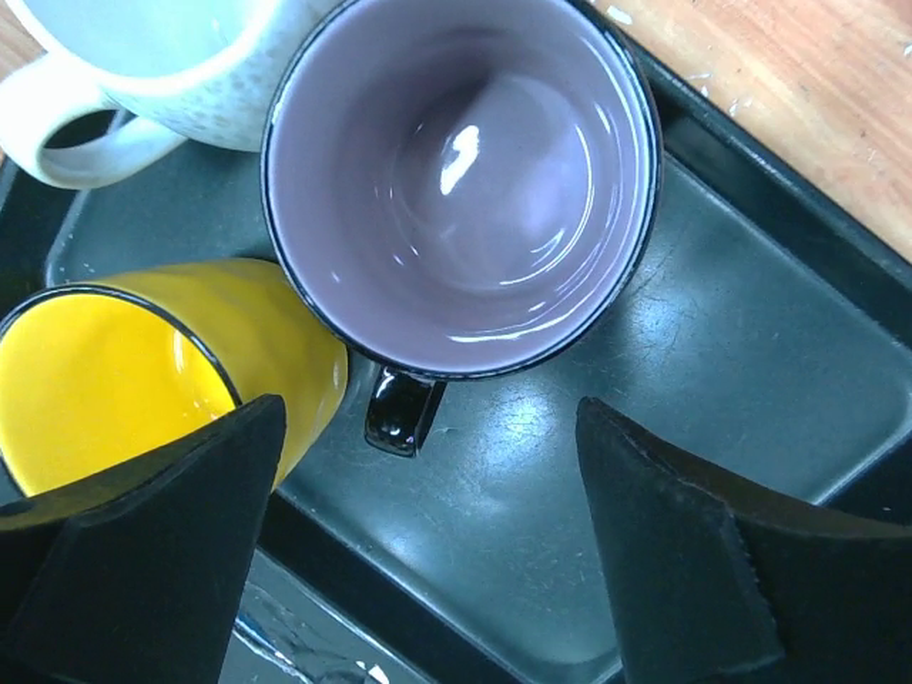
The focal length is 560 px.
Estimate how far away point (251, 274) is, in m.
0.184
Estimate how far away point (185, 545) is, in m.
0.096
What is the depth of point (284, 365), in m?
0.167
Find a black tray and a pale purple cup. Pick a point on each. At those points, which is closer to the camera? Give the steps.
Black tray: at (755, 342), depth ≈ 20.0 cm
Pale purple cup: at (425, 138), depth ≈ 15.6 cm
Depths: 15.6 < 20.0
Closer: pale purple cup
